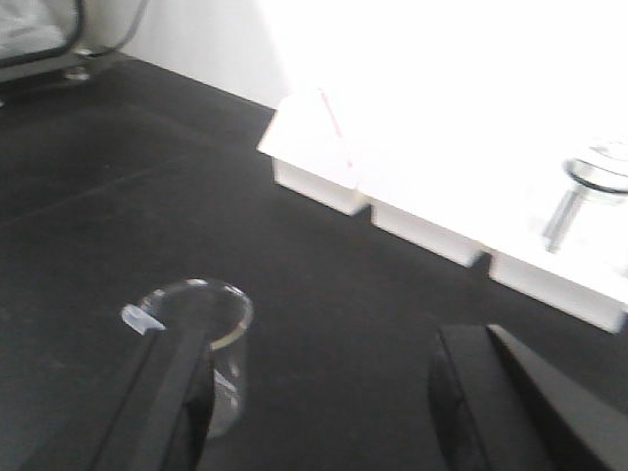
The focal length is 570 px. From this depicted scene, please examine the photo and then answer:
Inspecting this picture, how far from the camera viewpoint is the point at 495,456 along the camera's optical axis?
82 mm

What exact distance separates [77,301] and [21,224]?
0.552ft

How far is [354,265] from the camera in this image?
639mm

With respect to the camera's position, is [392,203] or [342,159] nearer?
[392,203]

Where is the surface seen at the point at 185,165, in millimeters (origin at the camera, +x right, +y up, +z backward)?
(-184, 100, -813)

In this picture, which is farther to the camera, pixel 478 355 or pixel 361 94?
pixel 361 94

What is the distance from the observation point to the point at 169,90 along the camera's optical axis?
1057 millimetres

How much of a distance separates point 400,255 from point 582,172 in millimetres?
212

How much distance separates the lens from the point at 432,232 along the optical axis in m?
0.65

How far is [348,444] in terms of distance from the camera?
44.4 cm

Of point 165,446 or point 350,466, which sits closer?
point 165,446

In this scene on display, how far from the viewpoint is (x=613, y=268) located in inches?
22.75

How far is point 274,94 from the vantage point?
1005 millimetres

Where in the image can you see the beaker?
(229, 376)

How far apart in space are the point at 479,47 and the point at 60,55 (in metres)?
0.74

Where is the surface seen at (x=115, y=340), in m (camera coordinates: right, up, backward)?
(-0.180, -0.095, -0.523)

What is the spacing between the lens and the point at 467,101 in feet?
2.58

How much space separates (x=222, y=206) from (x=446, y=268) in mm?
291
